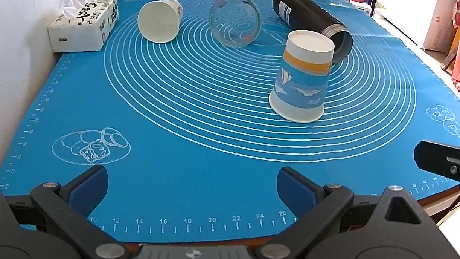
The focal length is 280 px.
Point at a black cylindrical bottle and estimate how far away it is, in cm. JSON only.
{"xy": [299, 11], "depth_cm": 44.5}
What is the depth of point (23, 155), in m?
0.256
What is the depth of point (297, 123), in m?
0.302
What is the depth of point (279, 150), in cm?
27.0
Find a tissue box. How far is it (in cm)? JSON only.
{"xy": [86, 32], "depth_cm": 40.5}
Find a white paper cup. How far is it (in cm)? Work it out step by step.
Pixel: (159, 18)
Endpoints: (137, 20), (180, 20)
Span in the image = 180 - 137 = 43 px
True span ≈ 6.8 cm
Distance = focal length · true span / span in the image = 280 · 6.8 / 43 = 44.3 cm
